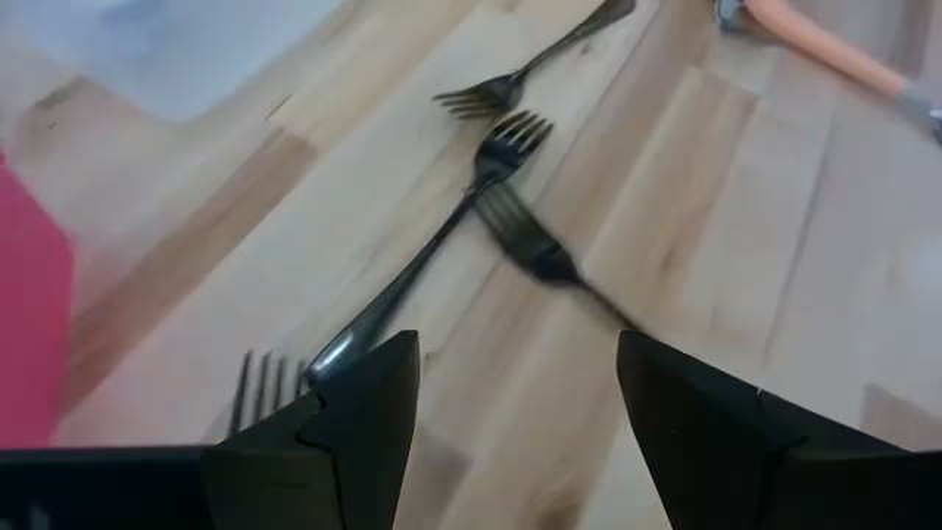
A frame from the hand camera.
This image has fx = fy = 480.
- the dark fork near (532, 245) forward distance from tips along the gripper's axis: 11 cm
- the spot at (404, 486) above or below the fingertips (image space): Below
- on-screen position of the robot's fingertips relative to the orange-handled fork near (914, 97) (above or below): Below
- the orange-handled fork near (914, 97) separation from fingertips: 34 cm
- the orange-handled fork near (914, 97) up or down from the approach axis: Up
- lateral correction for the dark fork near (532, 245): Right
